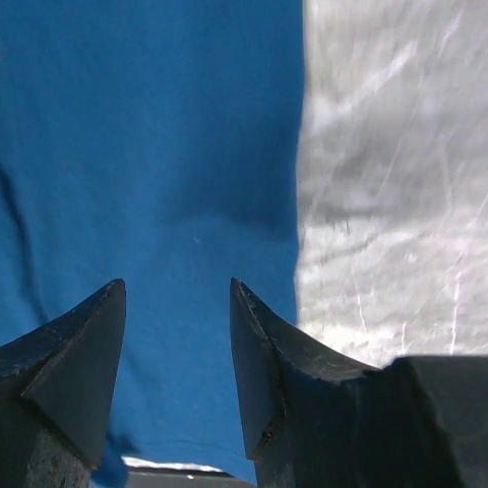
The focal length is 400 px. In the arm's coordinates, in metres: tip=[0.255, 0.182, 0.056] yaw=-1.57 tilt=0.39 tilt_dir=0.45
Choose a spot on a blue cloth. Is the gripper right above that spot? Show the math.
Blue cloth: pixel (124, 144)
Going straight down, the gripper lands at: (196, 233)
Gap right in the image ≈ -0.032 m
Gap up in the image ≈ 0.041 m
Image right, in the arm's axes = (cos(yaw), sin(yaw)) = (cos(-1.57), sin(-1.57)) = (0.001, -1.000)
Image up, in the arm's axes = (-sin(yaw), cos(yaw)) = (1.000, 0.001)
Move = gap right · image right + gap up · image up = -0.032 · (0.001, -1.000) + 0.041 · (1.000, 0.001) = (0.041, 0.032) m
Target = tip + move = (0.255, 0.182) + (0.041, 0.032) = (0.296, 0.214) m
Length of the move = √(0.041² + 0.032²) = 0.052 m
Lined up (within 0.02 m)? 0.052 ≥ 0.02, so no
